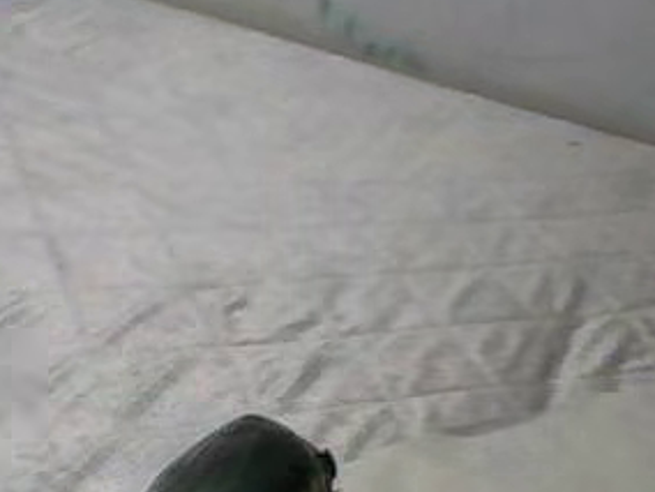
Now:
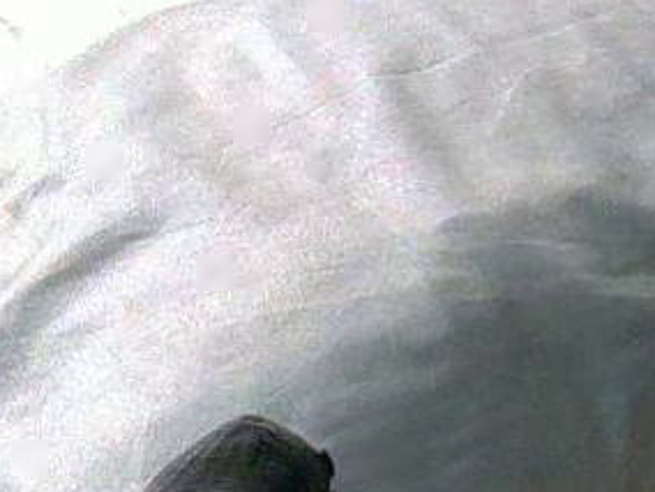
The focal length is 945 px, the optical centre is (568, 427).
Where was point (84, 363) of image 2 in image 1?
out of view
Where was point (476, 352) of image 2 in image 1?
out of view
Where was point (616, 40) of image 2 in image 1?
out of view
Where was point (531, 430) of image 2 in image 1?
out of view
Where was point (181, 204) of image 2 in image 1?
out of view
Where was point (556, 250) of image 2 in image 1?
out of view
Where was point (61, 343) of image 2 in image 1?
out of view
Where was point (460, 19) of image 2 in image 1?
out of view
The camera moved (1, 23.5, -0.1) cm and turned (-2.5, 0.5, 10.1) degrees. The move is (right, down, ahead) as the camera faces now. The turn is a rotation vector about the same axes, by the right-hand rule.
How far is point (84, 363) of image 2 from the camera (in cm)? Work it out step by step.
Same point in image 1: out of view, so can't triangulate
Estimated depth ≈ 20.9 cm
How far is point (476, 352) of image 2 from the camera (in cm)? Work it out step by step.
Same point in image 1: out of view, so can't triangulate
Estimated depth ≈ 22.7 cm
